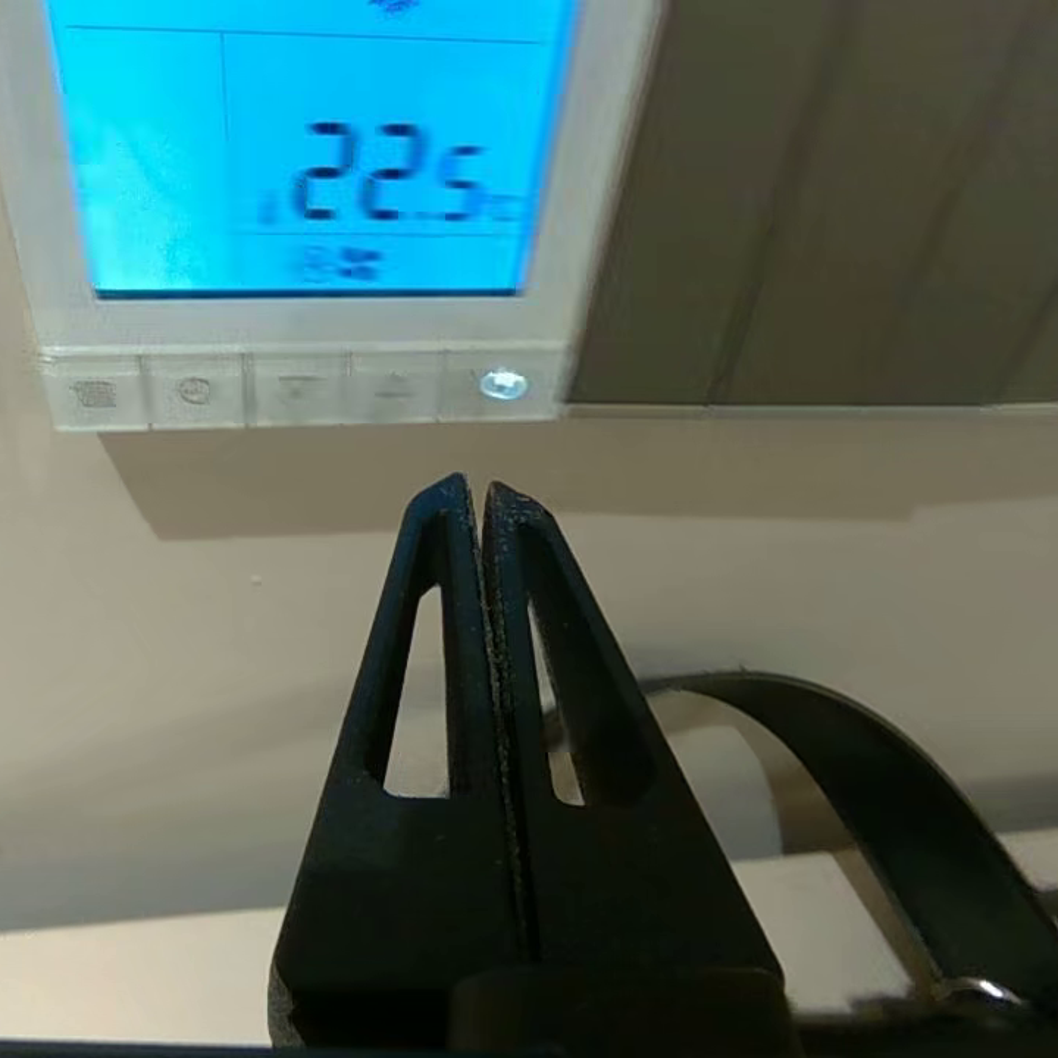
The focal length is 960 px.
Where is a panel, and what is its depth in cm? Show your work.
Location: (604, 175)
Edge pixels: (9, 216), (612, 216)
Apparent size = 612 - 9 = 603 px
Real size ≈ 8.7 cm
Depth = focal length * real size / apparent size = 960 * 8.7 / 603 = 13.9 cm
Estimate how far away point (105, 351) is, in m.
0.150
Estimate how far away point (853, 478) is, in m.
0.220
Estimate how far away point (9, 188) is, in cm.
12.9
